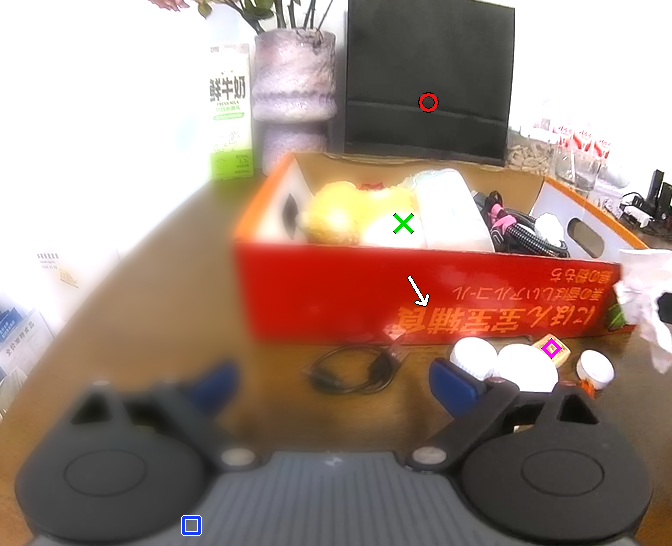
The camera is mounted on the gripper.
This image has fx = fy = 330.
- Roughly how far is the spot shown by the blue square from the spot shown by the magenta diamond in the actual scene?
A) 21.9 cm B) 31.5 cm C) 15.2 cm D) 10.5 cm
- A) 21.9 cm
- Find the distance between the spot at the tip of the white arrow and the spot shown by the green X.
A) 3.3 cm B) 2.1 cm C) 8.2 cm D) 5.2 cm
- C) 8.2 cm
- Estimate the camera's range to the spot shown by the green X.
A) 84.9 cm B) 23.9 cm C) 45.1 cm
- B) 23.9 cm
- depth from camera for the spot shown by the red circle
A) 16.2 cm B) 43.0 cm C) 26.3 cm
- B) 43.0 cm
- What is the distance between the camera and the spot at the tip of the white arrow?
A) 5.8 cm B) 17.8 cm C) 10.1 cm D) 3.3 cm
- B) 17.8 cm
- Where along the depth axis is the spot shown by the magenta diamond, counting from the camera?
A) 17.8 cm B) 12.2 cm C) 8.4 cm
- A) 17.8 cm
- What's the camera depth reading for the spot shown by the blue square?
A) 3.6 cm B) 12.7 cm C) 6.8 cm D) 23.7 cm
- A) 3.6 cm
